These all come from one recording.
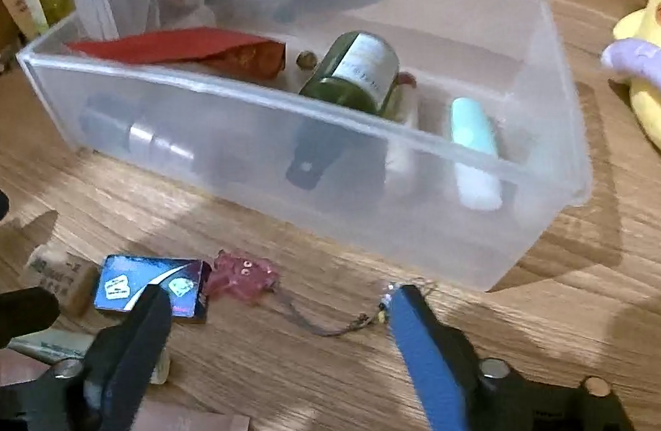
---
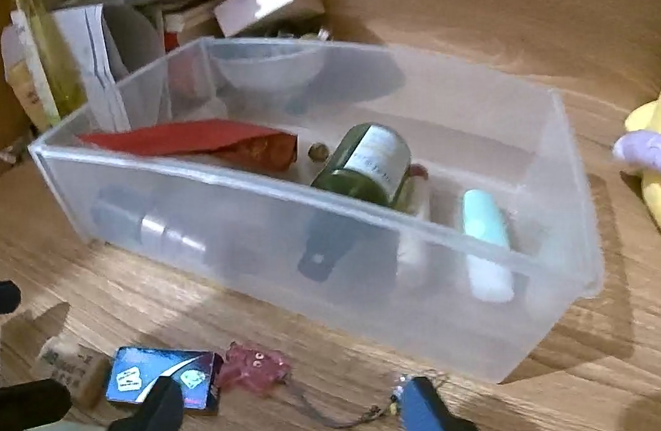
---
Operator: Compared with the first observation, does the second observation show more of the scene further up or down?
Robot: Up.
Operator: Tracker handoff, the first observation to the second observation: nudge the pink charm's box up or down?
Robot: Down.
